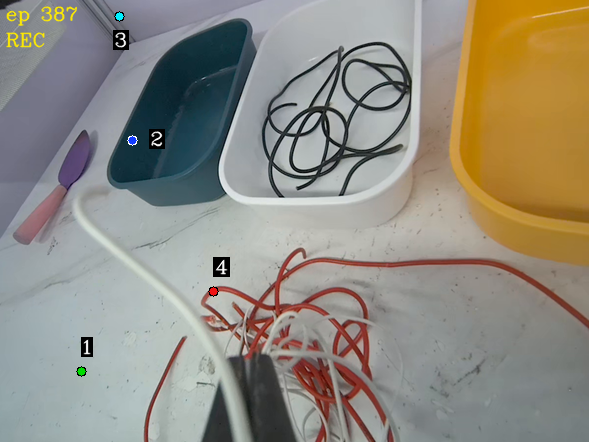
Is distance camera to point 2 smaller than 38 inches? Yes.
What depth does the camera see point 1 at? 12.9 inches.
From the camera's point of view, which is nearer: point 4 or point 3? Point 4.
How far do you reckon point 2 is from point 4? 8.8 inches.
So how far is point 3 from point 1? 28.0 inches.
